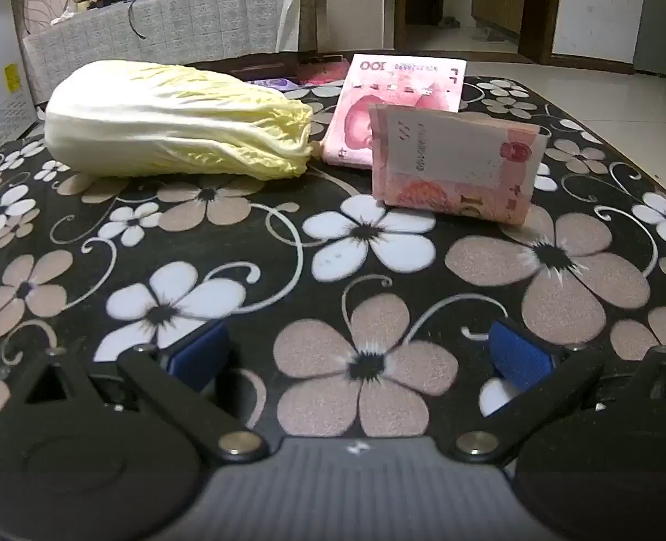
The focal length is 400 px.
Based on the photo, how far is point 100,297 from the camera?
18.6 centimetres

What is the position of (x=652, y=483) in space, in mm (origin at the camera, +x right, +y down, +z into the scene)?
(45, 33, 39)

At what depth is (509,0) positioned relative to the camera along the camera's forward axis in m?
2.218

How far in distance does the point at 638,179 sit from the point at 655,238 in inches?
3.02

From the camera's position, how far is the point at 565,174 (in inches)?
9.78

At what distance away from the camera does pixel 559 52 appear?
76.48 inches

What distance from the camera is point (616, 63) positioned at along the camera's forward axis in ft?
6.552

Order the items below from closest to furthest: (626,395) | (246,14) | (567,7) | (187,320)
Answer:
(626,395)
(187,320)
(246,14)
(567,7)

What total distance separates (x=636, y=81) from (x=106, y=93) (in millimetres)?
3073

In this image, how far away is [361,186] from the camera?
0.806 ft

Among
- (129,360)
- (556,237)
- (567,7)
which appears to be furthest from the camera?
(567,7)

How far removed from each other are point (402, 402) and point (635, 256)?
16.2cm

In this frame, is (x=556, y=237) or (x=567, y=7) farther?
(x=567, y=7)

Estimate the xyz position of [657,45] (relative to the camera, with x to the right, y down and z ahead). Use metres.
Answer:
(2.396, -1.600, 1.915)

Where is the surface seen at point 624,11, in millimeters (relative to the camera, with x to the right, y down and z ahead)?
(1919, -1660, 1734)

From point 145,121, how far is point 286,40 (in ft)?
4.649

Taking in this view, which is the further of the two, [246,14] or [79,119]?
[246,14]

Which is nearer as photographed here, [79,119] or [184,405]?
[184,405]

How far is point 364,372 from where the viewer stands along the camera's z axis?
0.154 metres

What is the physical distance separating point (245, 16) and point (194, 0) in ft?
0.716

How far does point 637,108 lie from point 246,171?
227.7cm

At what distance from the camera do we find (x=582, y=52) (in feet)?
6.400

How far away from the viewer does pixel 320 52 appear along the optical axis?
180.7 centimetres
